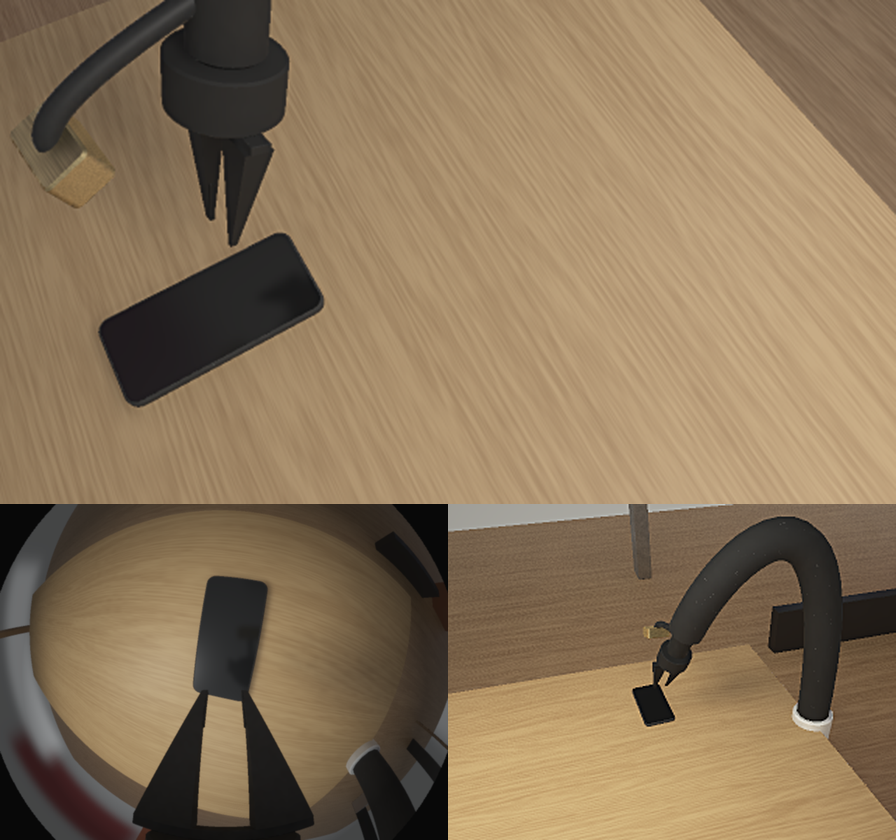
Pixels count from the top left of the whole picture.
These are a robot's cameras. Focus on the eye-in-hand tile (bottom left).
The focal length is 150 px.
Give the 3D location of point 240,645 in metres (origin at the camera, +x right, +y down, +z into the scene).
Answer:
(0.019, -0.031, 0.170)

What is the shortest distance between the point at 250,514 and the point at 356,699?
0.326 m

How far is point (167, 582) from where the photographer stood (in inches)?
6.71

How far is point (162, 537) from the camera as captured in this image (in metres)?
0.151

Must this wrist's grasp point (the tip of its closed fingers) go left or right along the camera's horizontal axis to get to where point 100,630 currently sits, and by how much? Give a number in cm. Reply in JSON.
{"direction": "left", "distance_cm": 24.2}

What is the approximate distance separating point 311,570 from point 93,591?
39.8cm

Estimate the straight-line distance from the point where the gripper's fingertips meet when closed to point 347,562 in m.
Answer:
0.251

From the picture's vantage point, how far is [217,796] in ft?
0.893

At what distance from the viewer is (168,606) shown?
0.179 metres

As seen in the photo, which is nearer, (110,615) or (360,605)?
(360,605)

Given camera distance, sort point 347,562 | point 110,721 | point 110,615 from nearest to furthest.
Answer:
1. point 347,562
2. point 110,615
3. point 110,721

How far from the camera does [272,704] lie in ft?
0.624

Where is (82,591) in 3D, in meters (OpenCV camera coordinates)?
(-0.339, -0.192, 0.197)

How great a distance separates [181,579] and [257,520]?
0.144 m

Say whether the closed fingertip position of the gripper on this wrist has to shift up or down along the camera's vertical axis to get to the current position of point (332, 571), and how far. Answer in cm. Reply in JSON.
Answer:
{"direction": "up", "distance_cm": 15.1}

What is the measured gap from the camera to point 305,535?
0.120 metres

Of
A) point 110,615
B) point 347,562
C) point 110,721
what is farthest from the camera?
point 110,721

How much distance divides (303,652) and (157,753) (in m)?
0.328

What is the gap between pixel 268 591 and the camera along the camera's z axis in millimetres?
155

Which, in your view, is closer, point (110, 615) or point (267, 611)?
point (267, 611)

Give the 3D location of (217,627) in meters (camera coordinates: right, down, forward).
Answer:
(-0.008, -0.053, 0.168)

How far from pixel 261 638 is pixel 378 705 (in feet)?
0.846

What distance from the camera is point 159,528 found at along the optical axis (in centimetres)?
14.5

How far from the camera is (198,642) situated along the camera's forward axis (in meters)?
0.177

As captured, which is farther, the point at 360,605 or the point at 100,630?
the point at 100,630

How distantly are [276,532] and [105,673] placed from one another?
0.378m

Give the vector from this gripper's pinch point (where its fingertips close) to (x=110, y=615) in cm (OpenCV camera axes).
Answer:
(-20.6, -11.7, 8.6)
